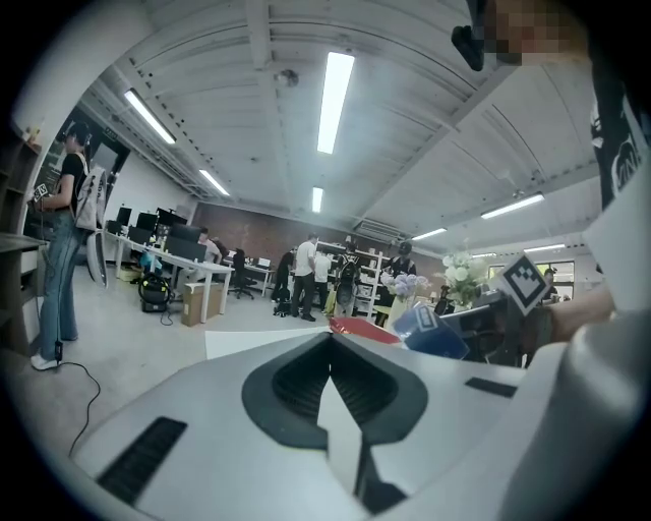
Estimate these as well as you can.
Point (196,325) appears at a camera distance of 150.3 cm.
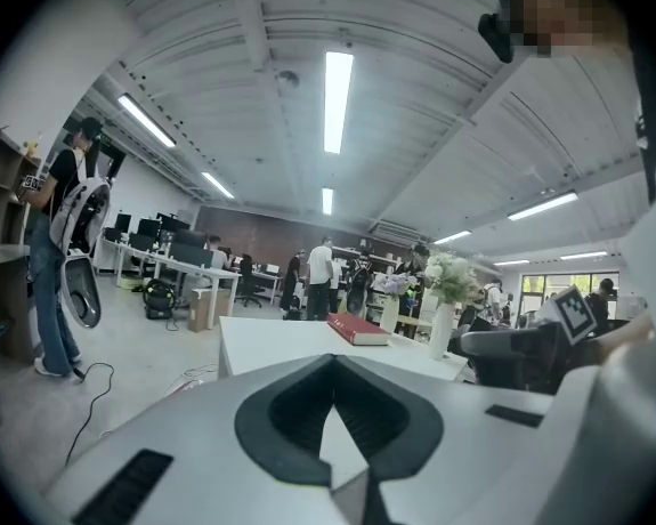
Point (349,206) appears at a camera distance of 421.8 cm.
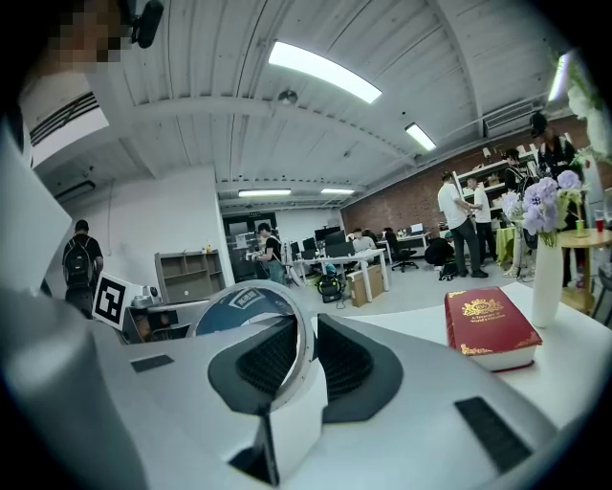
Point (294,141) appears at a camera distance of 217.5 cm.
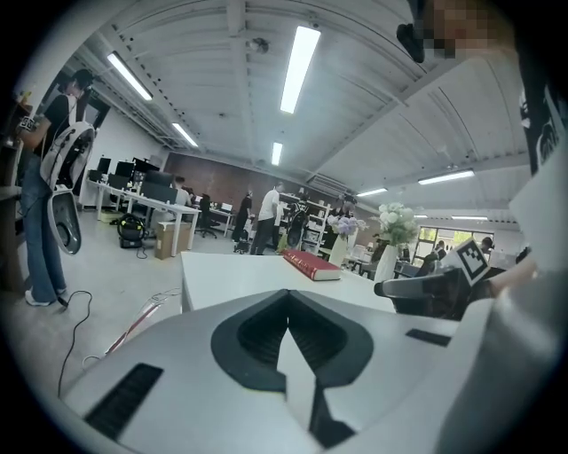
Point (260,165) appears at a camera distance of 420.0 cm.
